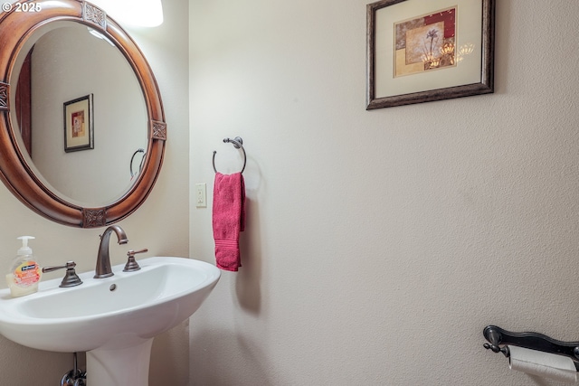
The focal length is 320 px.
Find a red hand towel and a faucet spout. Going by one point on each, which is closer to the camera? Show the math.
Red hand towel: at (228, 219), depth ≈ 116.4 cm
Faucet spout: at (105, 253), depth ≈ 101.9 cm
Comparison: 101.9 < 116.4
Answer: faucet spout
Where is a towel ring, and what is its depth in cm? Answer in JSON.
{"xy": [238, 146], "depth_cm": 121.0}
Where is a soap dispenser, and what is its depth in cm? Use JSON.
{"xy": [23, 271], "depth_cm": 86.0}
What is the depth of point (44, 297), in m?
0.866
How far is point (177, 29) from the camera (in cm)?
132.7
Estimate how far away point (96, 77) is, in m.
1.083
